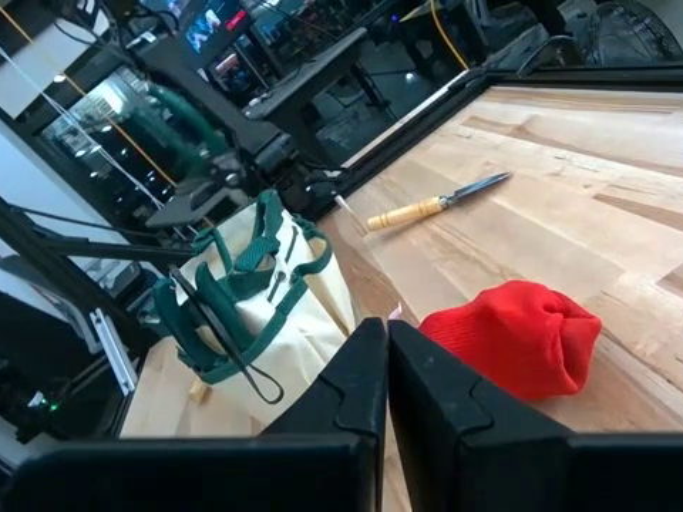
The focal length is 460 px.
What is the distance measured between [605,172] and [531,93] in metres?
0.27

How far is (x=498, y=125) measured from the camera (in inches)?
23.94

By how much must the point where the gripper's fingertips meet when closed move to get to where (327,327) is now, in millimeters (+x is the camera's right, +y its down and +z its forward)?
(-23, 36, 245)

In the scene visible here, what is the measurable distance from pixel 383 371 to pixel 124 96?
3972mm

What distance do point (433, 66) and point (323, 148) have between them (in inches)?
108.71

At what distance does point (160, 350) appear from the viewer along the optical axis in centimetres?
75.6

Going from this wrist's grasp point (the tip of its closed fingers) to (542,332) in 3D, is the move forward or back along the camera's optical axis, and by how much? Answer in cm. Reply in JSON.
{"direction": "forward", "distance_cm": 12.6}

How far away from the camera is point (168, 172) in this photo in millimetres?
3661

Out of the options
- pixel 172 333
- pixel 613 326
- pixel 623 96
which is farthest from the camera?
pixel 623 96

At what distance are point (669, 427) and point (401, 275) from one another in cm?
28.2

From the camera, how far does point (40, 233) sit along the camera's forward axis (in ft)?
2.31

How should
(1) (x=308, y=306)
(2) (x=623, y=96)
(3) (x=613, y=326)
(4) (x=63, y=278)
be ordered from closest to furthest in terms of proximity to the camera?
(3) (x=613, y=326)
(1) (x=308, y=306)
(2) (x=623, y=96)
(4) (x=63, y=278)

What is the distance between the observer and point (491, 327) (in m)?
0.26

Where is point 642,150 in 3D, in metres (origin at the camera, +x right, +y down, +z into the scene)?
(0.260, -0.091, 0.391)

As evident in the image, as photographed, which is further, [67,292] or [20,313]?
[20,313]

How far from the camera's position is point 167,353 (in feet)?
2.38

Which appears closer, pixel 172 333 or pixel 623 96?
pixel 172 333

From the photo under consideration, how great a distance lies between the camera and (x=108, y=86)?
3438 mm

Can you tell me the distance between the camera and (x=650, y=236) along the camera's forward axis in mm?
313

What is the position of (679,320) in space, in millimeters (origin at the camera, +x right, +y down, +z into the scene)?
(192, 37, 257)

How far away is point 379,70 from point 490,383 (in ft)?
13.19

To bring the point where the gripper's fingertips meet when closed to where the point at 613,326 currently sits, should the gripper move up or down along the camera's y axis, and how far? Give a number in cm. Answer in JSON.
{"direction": "down", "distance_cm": 2.4}

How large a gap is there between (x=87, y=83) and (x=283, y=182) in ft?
11.11

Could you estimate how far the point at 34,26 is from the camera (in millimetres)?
3229

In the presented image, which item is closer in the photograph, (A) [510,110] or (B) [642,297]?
(B) [642,297]

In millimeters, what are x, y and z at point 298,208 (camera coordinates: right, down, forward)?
(-71, -78, 761)

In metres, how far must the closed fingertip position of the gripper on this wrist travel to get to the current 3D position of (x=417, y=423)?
0.03
